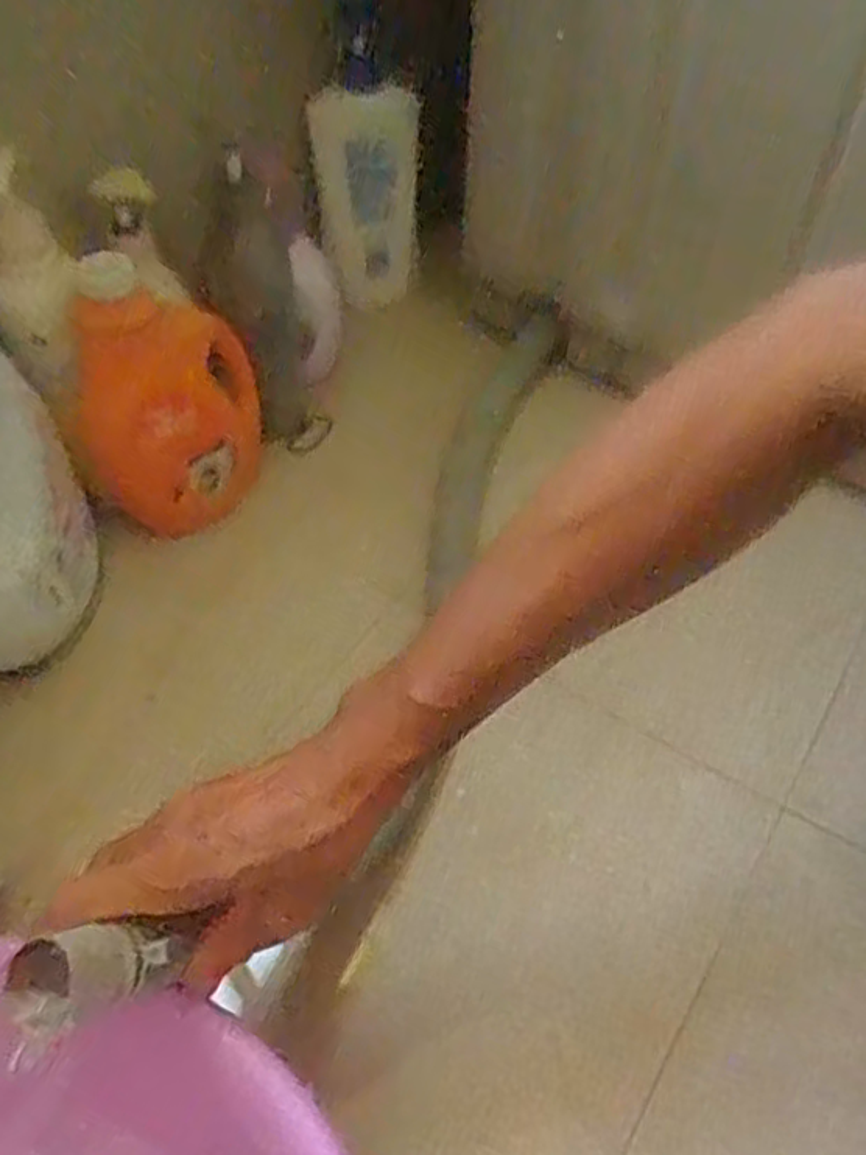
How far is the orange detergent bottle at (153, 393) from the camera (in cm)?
68.4
